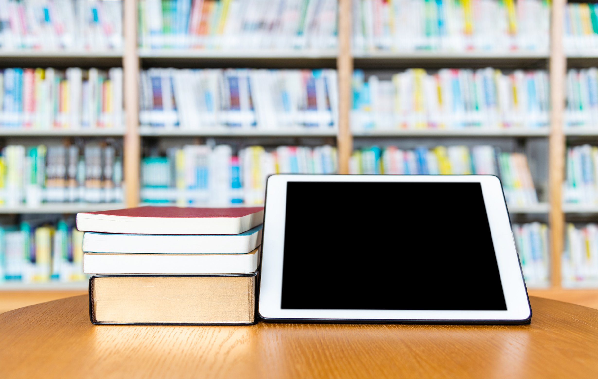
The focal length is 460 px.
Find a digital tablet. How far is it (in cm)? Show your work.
Pixel: (389, 251)
Endpoints: (262, 244), (518, 260)
Size in the image = √((518 − 262)² + (260 − 244)²) = 256 px
Actual size ≈ 23.8 cm
Depth = focal length × actual size ÷ size in the image = 460 × 23.8 ÷ 256 = 42.8 cm
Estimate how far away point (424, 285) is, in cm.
41.2
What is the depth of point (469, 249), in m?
0.426
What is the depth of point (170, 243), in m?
0.402
